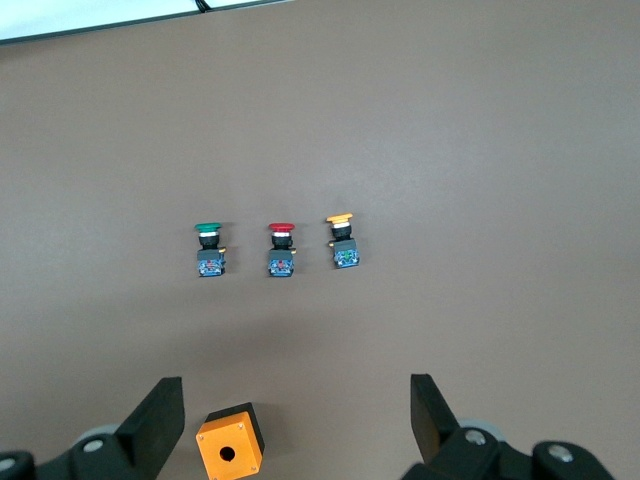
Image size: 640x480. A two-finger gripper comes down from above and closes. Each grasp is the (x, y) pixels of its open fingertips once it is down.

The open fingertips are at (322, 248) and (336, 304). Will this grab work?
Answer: No

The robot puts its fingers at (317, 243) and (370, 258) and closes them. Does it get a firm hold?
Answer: Yes

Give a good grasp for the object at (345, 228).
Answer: [[322, 244], [360, 238]]

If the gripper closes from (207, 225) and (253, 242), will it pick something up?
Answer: No

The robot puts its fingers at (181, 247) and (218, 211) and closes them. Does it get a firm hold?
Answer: No

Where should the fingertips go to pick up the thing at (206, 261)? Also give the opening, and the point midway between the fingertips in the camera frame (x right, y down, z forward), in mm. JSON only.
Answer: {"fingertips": [[195, 250], [233, 248]], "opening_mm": 57, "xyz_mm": [-163, 12, 584]}

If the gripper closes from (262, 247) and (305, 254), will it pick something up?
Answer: Yes

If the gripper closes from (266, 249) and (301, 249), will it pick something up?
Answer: Yes

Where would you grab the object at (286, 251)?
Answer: [[265, 248], [302, 249]]

